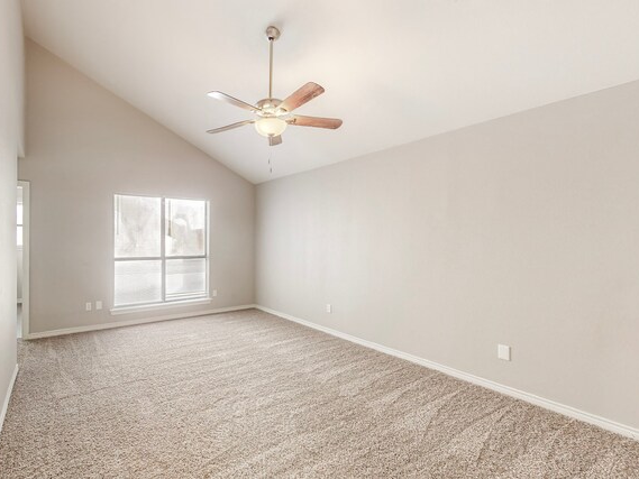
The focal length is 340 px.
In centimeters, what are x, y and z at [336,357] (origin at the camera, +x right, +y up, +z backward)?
(20, -136, -391)

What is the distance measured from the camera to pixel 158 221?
5758mm

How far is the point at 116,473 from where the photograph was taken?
1.98 m

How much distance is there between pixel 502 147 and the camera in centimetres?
298

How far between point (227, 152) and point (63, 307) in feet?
10.7

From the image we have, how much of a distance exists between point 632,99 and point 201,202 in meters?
5.79

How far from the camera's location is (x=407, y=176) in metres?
3.82

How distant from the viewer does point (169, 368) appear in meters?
3.61

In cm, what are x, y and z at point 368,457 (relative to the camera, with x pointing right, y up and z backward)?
(31, -135, -210)

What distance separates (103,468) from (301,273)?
144 inches

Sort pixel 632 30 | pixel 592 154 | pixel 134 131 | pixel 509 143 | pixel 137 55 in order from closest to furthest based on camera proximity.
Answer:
pixel 632 30 → pixel 592 154 → pixel 509 143 → pixel 137 55 → pixel 134 131

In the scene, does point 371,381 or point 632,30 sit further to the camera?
point 371,381

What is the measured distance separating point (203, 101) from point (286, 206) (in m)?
2.06

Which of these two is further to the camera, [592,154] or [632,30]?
[592,154]

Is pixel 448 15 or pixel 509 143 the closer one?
pixel 448 15

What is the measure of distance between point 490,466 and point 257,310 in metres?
4.93

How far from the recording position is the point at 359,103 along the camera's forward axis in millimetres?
3478

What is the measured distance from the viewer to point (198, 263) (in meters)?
6.16

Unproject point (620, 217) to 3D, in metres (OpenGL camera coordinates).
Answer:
(2.13, 0.16, -2.33)

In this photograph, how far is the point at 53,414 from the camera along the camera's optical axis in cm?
267

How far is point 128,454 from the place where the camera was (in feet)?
7.10

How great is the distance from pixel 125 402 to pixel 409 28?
373 cm

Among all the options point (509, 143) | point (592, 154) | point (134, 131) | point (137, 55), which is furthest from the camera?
point (134, 131)
